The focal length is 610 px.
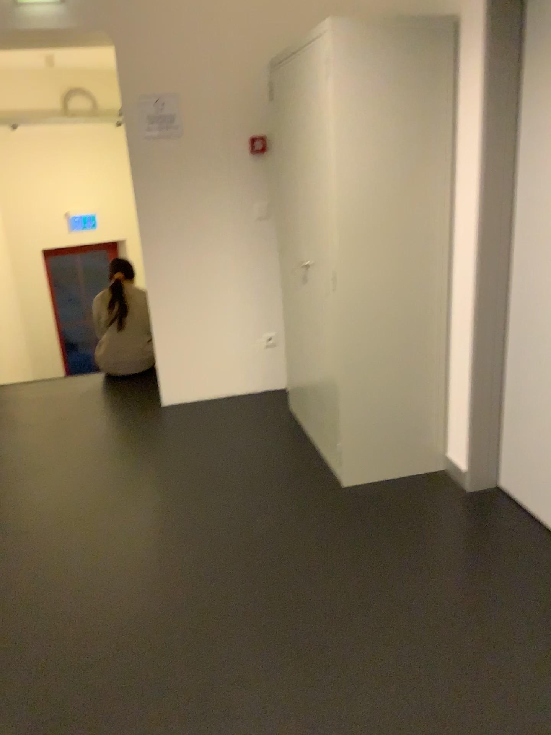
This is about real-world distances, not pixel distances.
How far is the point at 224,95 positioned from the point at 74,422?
2.12 metres

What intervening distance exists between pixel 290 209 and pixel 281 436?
1.23 metres

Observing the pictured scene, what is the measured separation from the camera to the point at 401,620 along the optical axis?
197 centimetres

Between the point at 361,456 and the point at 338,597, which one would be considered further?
the point at 361,456

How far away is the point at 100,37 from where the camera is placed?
127 inches

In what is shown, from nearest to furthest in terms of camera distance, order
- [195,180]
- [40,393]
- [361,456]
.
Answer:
[361,456] < [195,180] < [40,393]

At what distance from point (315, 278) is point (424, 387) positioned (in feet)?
2.30

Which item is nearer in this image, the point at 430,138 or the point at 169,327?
the point at 430,138

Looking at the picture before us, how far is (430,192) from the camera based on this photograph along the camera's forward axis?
2496 mm

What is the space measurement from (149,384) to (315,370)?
1.89 meters

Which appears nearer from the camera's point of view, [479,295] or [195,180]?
[479,295]

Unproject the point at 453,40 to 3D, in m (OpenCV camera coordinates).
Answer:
(0.68, -1.22, 2.33)

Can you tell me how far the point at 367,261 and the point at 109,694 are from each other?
1.78 metres

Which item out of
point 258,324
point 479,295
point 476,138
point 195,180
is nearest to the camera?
point 476,138

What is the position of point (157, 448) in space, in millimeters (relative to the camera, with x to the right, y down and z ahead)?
(-633, 481, 3322)

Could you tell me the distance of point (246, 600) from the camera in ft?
6.90

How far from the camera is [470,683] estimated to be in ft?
5.66

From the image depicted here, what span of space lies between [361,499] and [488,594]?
73 centimetres

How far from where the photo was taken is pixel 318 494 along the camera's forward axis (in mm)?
2758

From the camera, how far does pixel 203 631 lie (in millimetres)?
1972

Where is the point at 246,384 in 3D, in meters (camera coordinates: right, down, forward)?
(-0.18, 0.16, 3.97)

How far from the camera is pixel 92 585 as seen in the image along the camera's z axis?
223cm

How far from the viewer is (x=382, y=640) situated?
1892 mm
